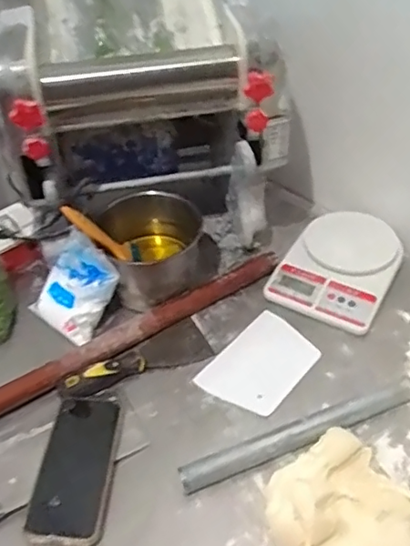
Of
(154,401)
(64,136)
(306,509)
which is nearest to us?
(306,509)

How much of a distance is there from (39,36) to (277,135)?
35.4 cm

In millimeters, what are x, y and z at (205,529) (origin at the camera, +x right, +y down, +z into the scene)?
(0, 257, 595)

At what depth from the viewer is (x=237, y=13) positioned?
0.728m

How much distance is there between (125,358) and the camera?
72.5cm

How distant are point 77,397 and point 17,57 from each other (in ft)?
1.348

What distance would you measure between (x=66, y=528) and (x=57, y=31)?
24.16 inches

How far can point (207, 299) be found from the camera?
0.805 metres

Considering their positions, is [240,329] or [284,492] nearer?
[284,492]

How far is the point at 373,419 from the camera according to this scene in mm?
681

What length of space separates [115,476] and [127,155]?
45.1 centimetres

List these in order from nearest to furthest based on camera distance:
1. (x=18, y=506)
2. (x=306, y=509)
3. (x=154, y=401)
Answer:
(x=306, y=509), (x=18, y=506), (x=154, y=401)

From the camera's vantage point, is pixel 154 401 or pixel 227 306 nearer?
pixel 154 401

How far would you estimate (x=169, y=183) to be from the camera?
846mm

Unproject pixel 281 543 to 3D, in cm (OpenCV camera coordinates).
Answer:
(7.2, 25.3, 55.4)

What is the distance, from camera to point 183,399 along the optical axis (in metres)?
0.705

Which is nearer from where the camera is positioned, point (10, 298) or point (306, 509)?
point (306, 509)

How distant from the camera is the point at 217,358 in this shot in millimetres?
746

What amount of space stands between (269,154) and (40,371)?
408 mm

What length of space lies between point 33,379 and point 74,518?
17.3cm

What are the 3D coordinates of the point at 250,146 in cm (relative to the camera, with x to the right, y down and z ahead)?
(6.3, -17.7, 76.9)

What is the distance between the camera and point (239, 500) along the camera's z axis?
2.027 ft

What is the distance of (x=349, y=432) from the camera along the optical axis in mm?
642
